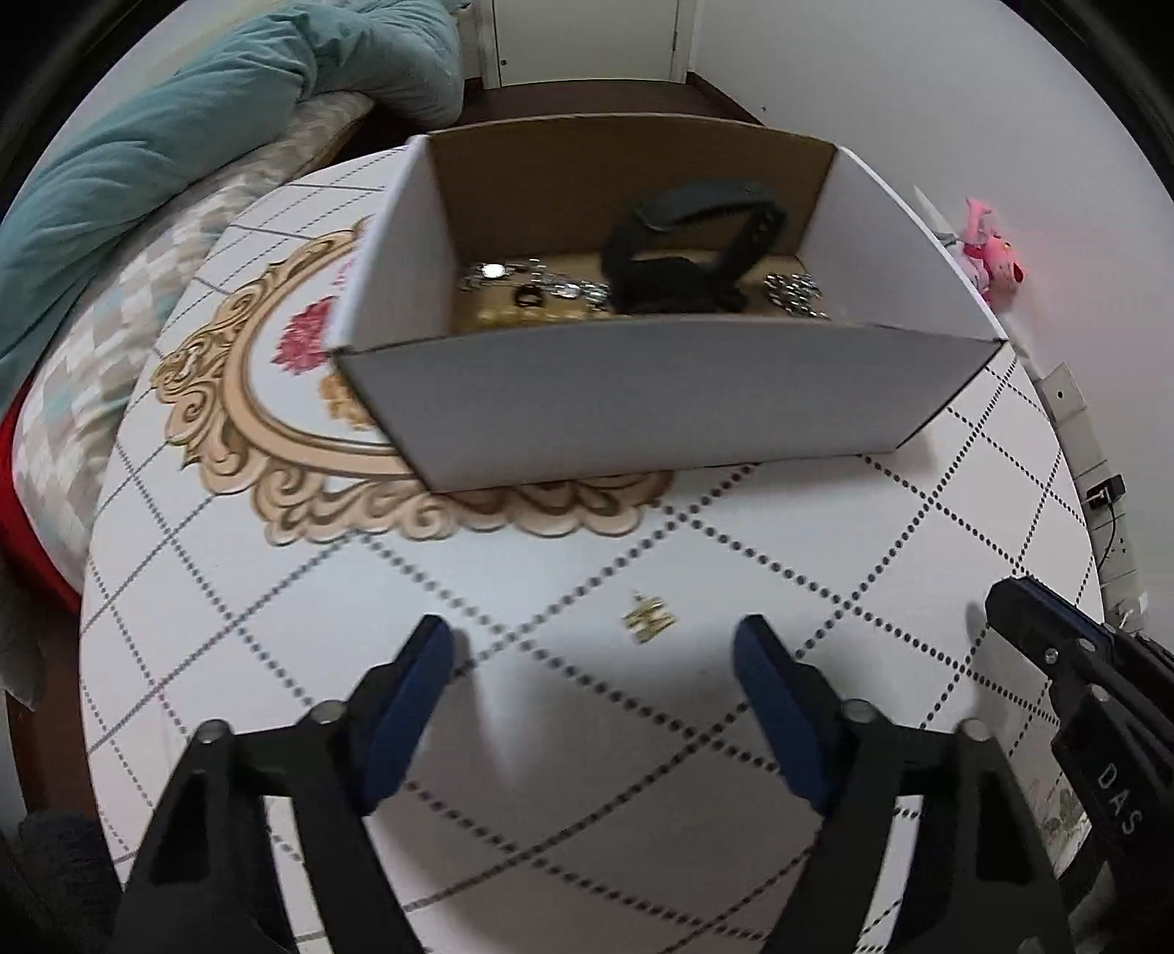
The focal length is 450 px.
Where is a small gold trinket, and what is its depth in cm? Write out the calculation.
Location: (650, 621)
Endpoints: (628, 630), (663, 602)
Size in pixels = sqrt((663 - 628)**2 + (630 - 602)**2) = 45 px
Physical size ~ 1.3 cm
Distance = focal length * physical size / size in pixels = 450 * 1.3 / 45 = 13.0 cm
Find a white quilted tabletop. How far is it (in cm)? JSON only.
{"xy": [918, 529], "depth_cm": 13.8}
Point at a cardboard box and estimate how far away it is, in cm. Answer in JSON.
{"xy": [661, 397], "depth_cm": 10.4}
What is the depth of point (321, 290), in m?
0.183
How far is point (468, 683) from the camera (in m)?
0.119
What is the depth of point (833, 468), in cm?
14.7
